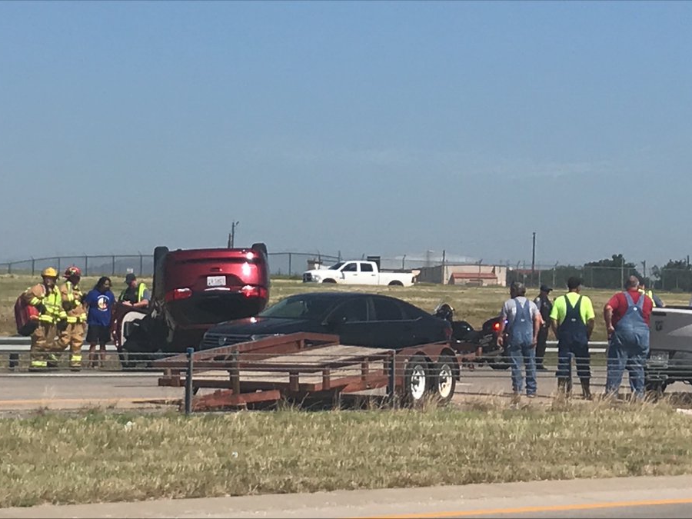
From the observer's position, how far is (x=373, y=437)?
12795mm

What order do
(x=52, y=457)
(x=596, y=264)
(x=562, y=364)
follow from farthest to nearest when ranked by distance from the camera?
(x=596, y=264) → (x=562, y=364) → (x=52, y=457)

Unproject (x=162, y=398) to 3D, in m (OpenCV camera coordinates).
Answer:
(-2.31, 1.75, 16.21)

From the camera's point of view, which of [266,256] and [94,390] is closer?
[94,390]

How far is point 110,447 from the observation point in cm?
1200

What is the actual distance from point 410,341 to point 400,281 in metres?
45.7

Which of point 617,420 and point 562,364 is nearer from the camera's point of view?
point 617,420

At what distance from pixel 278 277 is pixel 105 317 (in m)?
52.7

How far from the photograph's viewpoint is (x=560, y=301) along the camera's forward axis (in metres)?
17.8

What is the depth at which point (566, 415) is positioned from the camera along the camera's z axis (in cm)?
1488

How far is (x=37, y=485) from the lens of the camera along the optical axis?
10.0m

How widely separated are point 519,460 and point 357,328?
18.9ft

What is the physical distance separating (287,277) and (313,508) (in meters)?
64.6

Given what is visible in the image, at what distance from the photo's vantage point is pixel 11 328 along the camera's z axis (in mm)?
34107

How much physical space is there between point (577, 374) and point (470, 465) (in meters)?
5.85

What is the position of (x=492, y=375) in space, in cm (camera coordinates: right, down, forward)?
(194, 154, 1690)

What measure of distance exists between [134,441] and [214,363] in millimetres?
2385

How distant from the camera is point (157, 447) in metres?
12.0

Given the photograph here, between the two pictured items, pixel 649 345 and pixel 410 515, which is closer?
pixel 410 515

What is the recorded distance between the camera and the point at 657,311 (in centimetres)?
1839

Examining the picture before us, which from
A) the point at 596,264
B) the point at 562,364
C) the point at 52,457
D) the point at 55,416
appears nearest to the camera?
the point at 52,457

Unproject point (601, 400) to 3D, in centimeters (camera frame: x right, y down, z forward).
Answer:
(325, 179, 1618)

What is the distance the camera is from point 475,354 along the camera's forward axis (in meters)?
22.8
